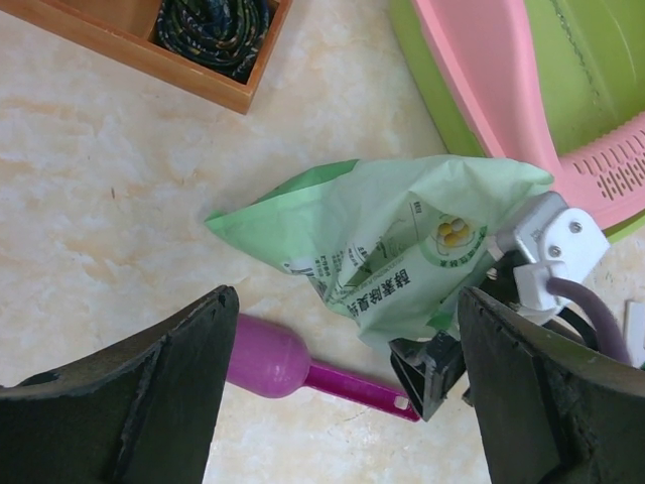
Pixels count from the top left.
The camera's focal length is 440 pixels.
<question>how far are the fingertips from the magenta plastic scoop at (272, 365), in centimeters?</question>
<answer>22.6 centimeters</answer>
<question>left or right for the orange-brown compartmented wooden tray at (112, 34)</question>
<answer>left</answer>
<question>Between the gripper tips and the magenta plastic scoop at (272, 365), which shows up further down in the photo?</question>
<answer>the magenta plastic scoop at (272, 365)</answer>
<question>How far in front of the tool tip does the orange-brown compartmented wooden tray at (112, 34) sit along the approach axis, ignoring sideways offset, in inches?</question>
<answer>9.8 inches</answer>
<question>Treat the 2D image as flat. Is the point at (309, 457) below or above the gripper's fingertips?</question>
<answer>below</answer>
